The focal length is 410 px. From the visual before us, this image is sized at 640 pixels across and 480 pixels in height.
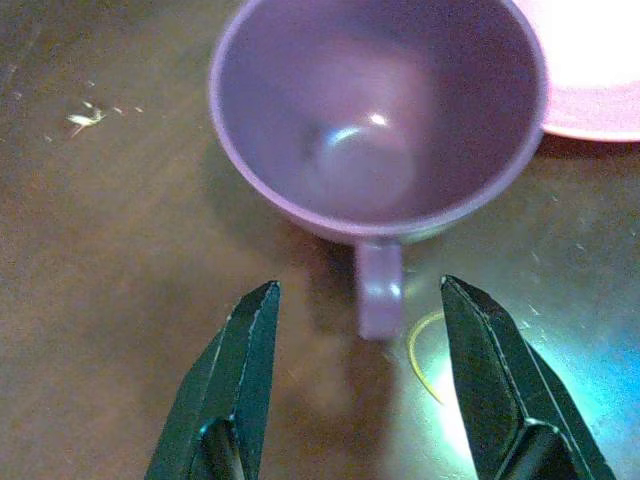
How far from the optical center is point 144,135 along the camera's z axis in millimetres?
224

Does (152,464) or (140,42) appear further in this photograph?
(140,42)

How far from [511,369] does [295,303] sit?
12.6 cm

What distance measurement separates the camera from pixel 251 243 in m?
0.201

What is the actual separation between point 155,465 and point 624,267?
0.207 meters

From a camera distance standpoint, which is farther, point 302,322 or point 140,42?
point 140,42

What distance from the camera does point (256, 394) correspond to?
0.263 feet

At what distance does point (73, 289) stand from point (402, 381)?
164mm

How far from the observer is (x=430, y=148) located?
19.0 cm

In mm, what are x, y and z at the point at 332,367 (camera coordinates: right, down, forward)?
(4, 56, 179)

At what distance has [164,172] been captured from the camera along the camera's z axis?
216 millimetres

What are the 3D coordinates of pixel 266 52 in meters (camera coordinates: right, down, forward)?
(-0.022, -0.075, 0.162)

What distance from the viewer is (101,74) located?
0.782 ft

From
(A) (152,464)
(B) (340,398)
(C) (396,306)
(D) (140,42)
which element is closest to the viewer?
(A) (152,464)

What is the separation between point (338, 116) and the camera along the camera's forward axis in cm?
20.0

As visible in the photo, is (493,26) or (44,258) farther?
(44,258)

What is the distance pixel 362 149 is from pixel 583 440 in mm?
159

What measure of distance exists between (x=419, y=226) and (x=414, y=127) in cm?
9.1

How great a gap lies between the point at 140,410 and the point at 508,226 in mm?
190

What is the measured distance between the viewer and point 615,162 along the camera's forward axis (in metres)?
0.199

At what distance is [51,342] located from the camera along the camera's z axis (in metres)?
0.194

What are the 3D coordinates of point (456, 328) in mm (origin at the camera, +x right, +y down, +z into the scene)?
(32, 22, 98)

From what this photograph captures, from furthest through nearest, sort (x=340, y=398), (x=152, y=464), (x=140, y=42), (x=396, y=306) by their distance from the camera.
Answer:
(x=140, y=42), (x=340, y=398), (x=396, y=306), (x=152, y=464)
